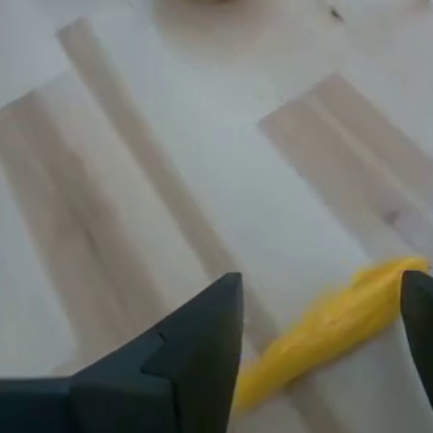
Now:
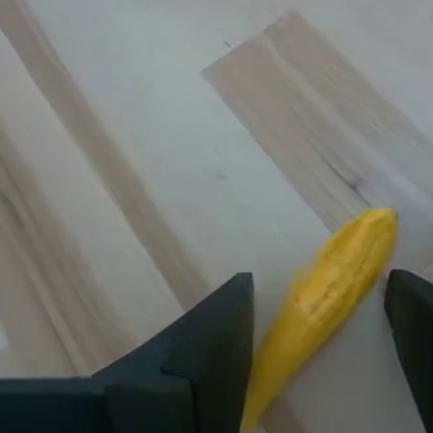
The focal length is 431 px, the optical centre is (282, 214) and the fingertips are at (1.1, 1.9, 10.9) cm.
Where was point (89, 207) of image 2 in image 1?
[156, 233]
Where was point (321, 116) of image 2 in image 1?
[361, 161]
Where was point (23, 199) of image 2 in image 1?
[99, 225]
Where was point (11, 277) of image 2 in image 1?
[85, 289]
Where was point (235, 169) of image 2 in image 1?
[282, 203]
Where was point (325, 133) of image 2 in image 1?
[365, 175]
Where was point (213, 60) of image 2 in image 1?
[266, 113]
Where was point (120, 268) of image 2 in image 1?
[181, 286]
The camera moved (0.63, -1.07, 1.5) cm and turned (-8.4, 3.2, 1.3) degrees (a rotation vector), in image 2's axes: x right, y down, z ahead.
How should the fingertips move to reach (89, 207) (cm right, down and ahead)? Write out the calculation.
In image 1: (156, 233)
Lens distortion: small
Without the rotation = (156, 233) rotated by (8.4, -3.2, -1.3) degrees = (129, 173)
Disparity in x = 129 - 89 = 40 px
Pixels from centre = 129 - 282 = -153 px
Depth = (focal length * move right - pixels from centre * move ahead) / disparity = (431 * 0.63 - (-153) * 1.5) / 40 = (271.53 - (-229.5)) / 40 = 501.03 / 40 = 12.5 cm
Right of the camera = (x - centre x) * depth / focal length = (89 - 282) * 12.5 / 431 = -5.6 cm
Down from the camera = (y - centre y) * depth / focal length = (207 - 214) * 12.5 / 431 = -0.2 cm
Offset = (right, down, depth) - fingertips = (-5.6, -0.2, 12.5) - (1.1, 1.9, 10.9) = (-6.7, -2.1, 1.6) cm
Between the fingers? no
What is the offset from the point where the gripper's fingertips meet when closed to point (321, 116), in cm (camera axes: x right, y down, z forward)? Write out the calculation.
In image 1: (361, 161)
Lens distortion: small
Without the rotation = (361, 161) rotated by (8.4, -3.2, -1.3) degrees = (336, 94)
Disparity in y = 94 - 116 = -22 px
Pixels from centre = 94 - 214 = -120 px
Depth = (focal length * move down - pixels from centre * move ahead) / disparity = (431 * (-1.07) - (-120) * 1.5) / (-22) = (-461.17 - (-180)) / (-22) = -281.17 / (-22) = 12.8 cm
Right of the camera = (x - centre x) * depth / focal length = (321 - 282) * 12.8 / 431 = 1.2 cm
Down from the camera = (y - centre y) * depth / focal length = (116 - 214) * 12.8 / 431 = -2.9 cm
Offset = (right, down, depth) - fingertips = (1.2, -2.9, 12.8) - (1.1, 1.9, 10.9) = (0.1, -4.8, 1.9) cm
Between the fingers? no
